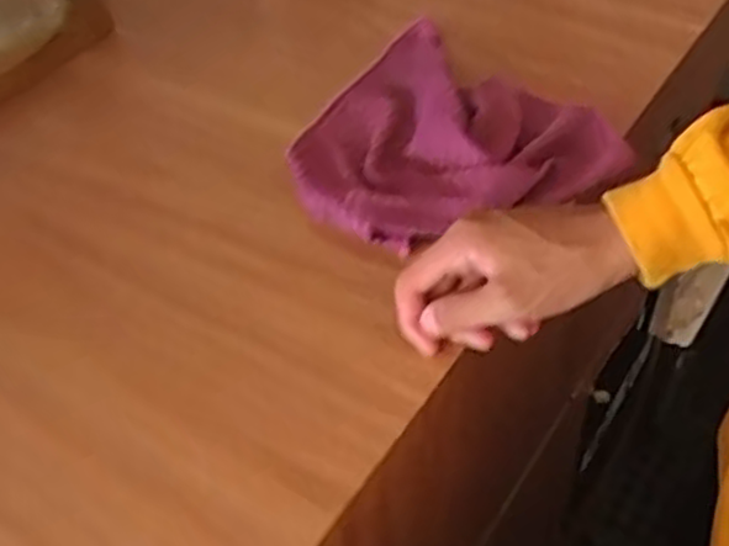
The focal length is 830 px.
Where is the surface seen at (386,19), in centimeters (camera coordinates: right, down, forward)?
(2.3, -26.1, 85.3)

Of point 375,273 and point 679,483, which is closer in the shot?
point 375,273

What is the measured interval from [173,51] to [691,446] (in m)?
1.11

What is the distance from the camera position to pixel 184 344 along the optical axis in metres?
0.51

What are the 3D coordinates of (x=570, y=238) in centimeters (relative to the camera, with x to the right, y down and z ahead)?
(10.7, -1.8, 43.0)

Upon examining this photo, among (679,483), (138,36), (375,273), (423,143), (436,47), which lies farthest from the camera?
(679,483)

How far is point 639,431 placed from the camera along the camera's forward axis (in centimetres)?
141.1

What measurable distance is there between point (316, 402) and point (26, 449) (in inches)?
6.34

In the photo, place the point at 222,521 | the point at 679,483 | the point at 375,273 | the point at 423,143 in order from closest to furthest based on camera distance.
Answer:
the point at 222,521
the point at 375,273
the point at 423,143
the point at 679,483

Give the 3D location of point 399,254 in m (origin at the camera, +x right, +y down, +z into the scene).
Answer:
(0.022, -0.012, 0.533)

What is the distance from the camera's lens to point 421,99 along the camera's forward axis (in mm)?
636

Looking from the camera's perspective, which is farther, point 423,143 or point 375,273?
point 423,143

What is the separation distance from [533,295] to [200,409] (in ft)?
0.65

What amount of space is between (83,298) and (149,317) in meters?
0.05

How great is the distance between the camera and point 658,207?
42.4 centimetres

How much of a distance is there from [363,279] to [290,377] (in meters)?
0.08

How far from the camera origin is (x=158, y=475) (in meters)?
0.45

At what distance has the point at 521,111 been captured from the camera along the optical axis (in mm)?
602

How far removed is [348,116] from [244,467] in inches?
12.05

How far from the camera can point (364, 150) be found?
605 mm

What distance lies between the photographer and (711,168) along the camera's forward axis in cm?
41.1

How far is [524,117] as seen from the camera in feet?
1.96
